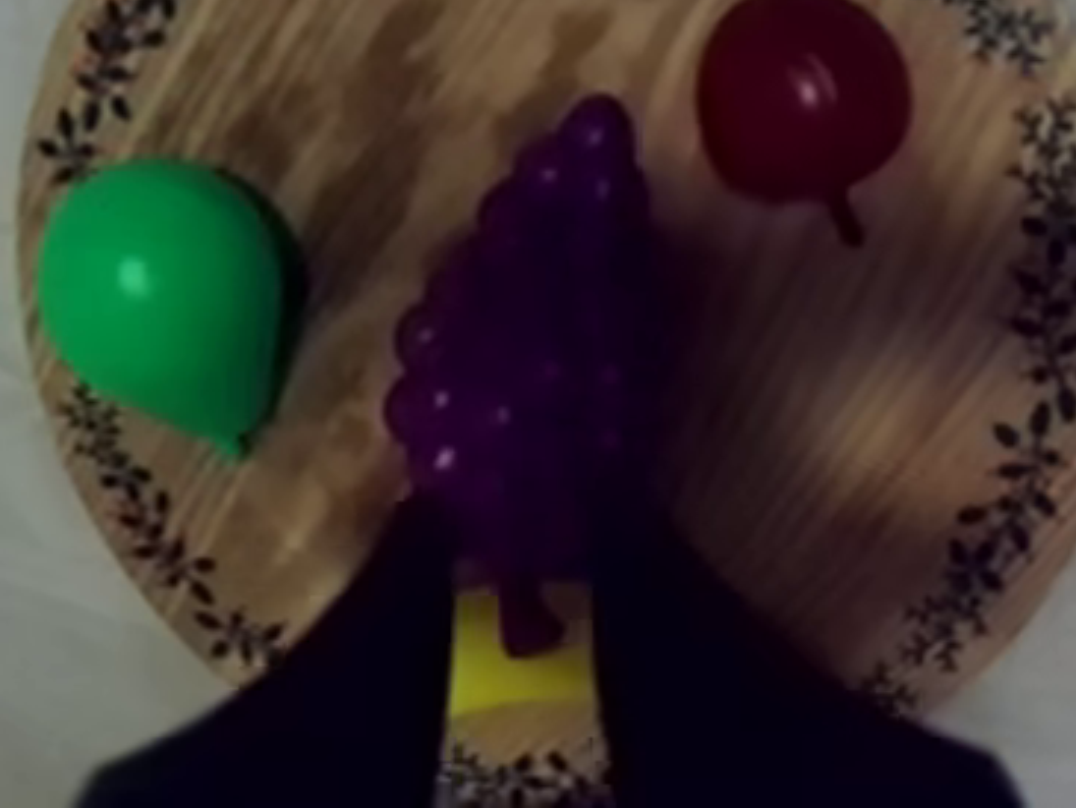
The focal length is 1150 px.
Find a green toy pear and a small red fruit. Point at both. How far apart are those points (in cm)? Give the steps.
Green toy pear: pixel (163, 296), depth ≈ 27.6 cm
Small red fruit: pixel (803, 92), depth ≈ 23.6 cm
Difference in the image plane ≈ 15.5 cm
Depth difference = 27.6 - 23.6 = 4.0 cm
Straight-line distance = sqrt(difference in the image plane^2 + depth difference^2) = sqrt(15.5^2 + 4.0^2) = 16.0 cm
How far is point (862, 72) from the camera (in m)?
0.23
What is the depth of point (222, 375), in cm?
29.5
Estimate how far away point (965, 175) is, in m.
0.27
